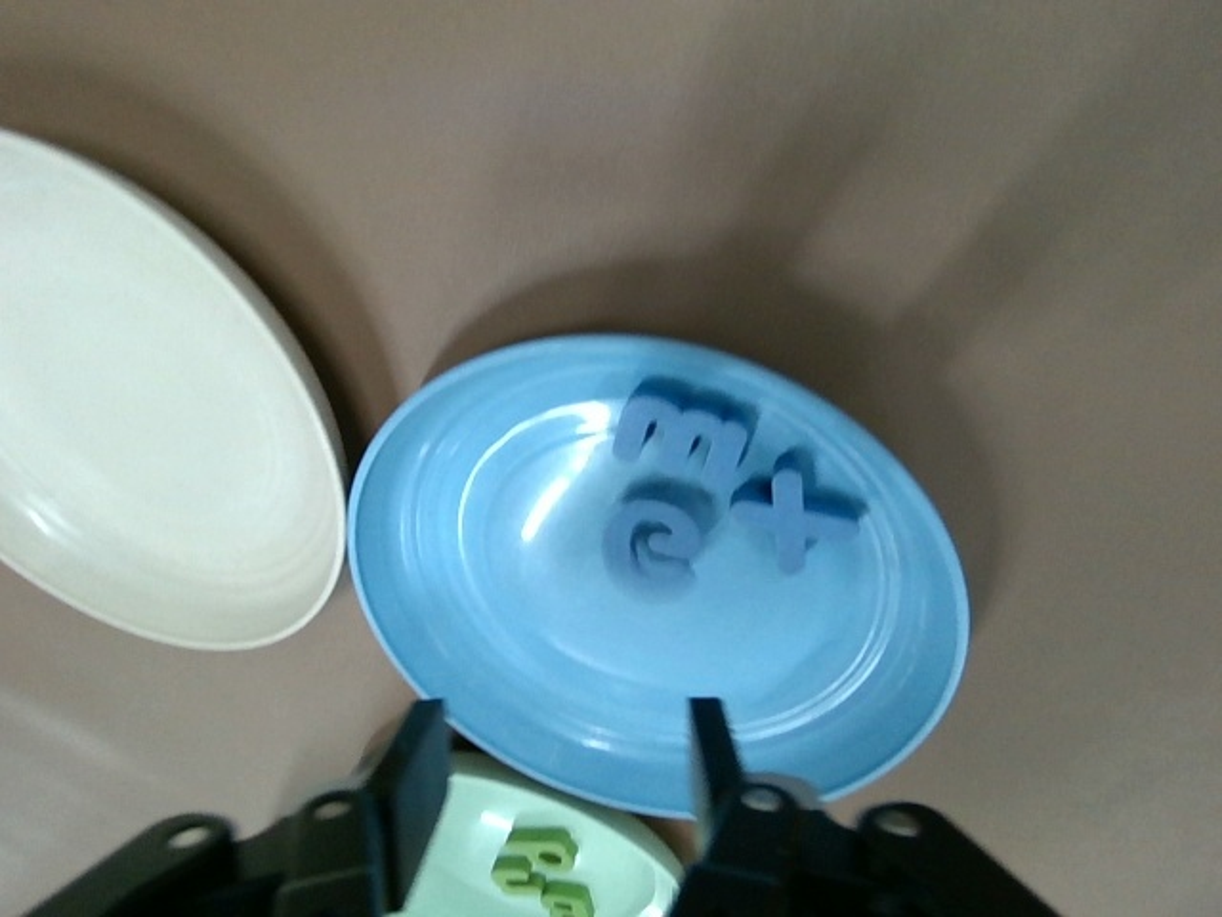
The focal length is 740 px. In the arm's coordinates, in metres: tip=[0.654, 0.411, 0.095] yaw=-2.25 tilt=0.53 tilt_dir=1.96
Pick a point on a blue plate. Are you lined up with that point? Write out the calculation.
Blue plate: at (497, 574)
Where the gripper would land: (647, 515)
Gap right in the image ~ -0.056 m
Gap up in the image ~ -0.040 m
Image right, in the arm's axes = (cos(yaw), sin(yaw)) = (cos(-2.25), sin(-2.25)) = (-0.628, -0.778)
Image up, in the arm's axes = (-sin(yaw), cos(yaw)) = (0.778, -0.628)
Move = gap right * image right + gap up * image up = -0.056 * (-0.628, -0.778) + (-0.040) * (0.778, -0.628) = (0.004, 0.069) m
New position = tip + move = (0.654, 0.411) + (0.004, 0.069) = (0.658, 0.480) m
Distance to move = sqrt(0.004**2 + 0.069**2) = 0.069 m
Lined up (within 0.02 m)? 0.069 >= 0.02, so no
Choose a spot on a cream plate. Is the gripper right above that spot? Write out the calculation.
Cream plate: at (134, 440)
Where the gripper would land: (647, 515)
Gap right in the image ~ -0.204 m
Gap up in the image ~ -0.007 m (measured parallel to the ground, though from here the point appears above the landing spot)
Image right, in the arm's axes = (cos(yaw), sin(yaw)) = (cos(-2.25), sin(-2.25)) = (-0.628, -0.778)
Image up, in the arm's axes = (-sin(yaw), cos(yaw)) = (0.778, -0.628)
Move = gap right * image right + gap up * image up = -0.204 * (-0.628, -0.778) + (-0.007) * (0.778, -0.628) = (0.123, 0.163) m
New position = tip + move = (0.654, 0.411) + (0.123, 0.163) = (0.777, 0.574) m
Distance to move = sqrt(0.123**2 + 0.163**2) = 0.204 m
Lined up (within 0.02 m)? 0.204 >= 0.02, so no
